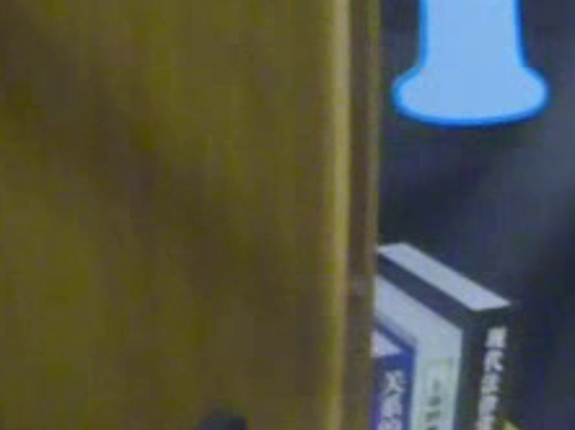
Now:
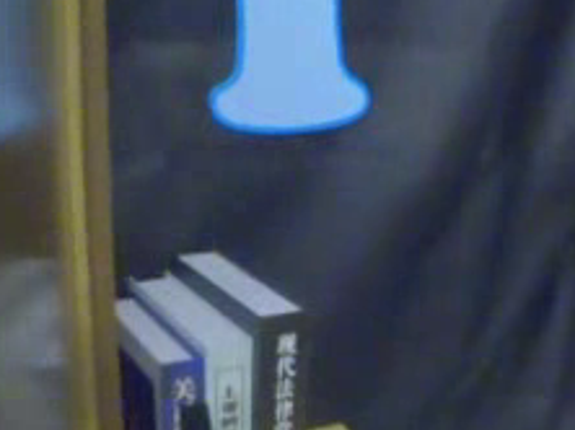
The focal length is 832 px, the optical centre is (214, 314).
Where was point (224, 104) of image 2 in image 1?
[407, 95]
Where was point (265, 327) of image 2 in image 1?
[476, 321]
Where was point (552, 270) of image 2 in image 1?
out of view
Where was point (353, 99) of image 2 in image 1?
[532, 92]
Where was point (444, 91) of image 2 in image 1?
out of view
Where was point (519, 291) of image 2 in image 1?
out of view
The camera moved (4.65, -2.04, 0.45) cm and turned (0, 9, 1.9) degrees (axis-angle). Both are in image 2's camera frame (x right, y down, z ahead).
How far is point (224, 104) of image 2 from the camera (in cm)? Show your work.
Match in image 1: (407, 95)
Lens distortion: too large to triangulate
Depth: about 81.0 cm
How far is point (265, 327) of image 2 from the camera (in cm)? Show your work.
Match in image 1: (476, 321)
Lens distortion: too large to triangulate
Depth: about 56.0 cm
